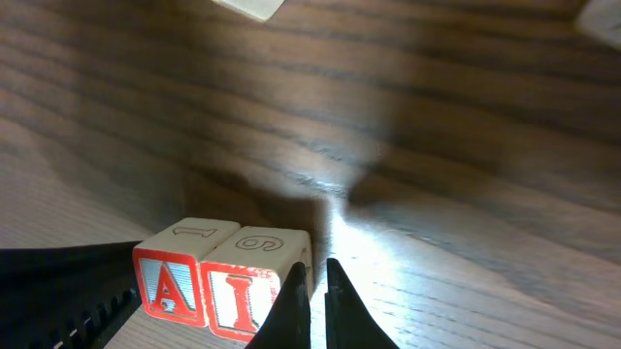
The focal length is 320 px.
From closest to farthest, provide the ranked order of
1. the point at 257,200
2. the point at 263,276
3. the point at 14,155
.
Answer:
the point at 263,276
the point at 257,200
the point at 14,155

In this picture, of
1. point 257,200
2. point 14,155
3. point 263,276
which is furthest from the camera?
point 14,155

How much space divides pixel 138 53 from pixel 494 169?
5.56 inches

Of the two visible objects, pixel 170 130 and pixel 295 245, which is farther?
pixel 170 130

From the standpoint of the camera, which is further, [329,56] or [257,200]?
[257,200]

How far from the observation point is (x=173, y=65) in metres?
0.13

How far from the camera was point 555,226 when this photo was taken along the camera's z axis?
95 mm

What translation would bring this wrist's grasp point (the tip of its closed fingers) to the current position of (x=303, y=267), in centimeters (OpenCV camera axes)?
(-0.1, -0.8, -0.5)

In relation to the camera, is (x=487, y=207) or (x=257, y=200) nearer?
(x=487, y=207)

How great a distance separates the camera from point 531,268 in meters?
0.10

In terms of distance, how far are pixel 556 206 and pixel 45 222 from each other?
9.44 inches

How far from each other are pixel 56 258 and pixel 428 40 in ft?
0.47

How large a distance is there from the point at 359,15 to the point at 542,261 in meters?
0.10

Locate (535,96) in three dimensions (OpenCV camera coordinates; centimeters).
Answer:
(6.5, -2.2, 8.9)

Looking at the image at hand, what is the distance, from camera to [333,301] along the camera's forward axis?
7.0 cm

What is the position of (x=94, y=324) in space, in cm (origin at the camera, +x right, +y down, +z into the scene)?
(-7.9, 5.6, 11.5)

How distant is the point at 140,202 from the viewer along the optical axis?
0.15 m

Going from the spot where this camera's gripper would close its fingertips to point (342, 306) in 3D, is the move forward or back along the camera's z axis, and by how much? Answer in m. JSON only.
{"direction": "back", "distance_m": 0.029}

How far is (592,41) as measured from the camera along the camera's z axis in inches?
3.25

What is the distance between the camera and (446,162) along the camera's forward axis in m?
0.10

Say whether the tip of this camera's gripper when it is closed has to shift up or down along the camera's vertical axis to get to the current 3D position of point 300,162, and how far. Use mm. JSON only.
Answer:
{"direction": "up", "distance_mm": 39}

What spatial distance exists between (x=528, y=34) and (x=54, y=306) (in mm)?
162

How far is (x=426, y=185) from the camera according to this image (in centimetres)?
10.5

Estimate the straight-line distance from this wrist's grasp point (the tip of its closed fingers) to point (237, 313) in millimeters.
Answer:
28

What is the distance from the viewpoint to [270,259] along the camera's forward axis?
0.10m

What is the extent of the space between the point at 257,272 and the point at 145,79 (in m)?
0.09

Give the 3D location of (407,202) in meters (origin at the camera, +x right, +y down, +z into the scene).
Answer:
(0.034, 0.010, 0.108)
